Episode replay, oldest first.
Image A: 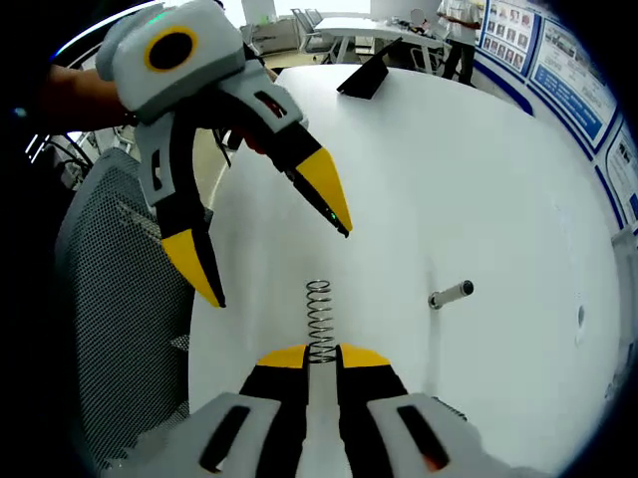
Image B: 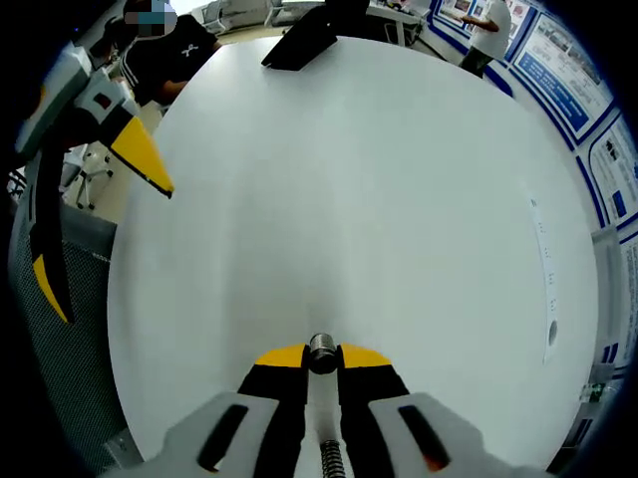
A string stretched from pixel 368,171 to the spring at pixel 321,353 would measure 16.1 centimetres.
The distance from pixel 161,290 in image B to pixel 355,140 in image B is 23.8 centimetres.
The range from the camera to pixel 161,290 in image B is 14.4 centimetres.
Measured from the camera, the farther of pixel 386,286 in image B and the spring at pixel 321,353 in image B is pixel 386,286 in image B.
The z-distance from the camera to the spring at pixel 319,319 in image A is 17.4 centimetres.
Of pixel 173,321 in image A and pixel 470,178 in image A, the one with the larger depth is pixel 470,178 in image A.
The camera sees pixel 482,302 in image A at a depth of 16.7 centimetres.
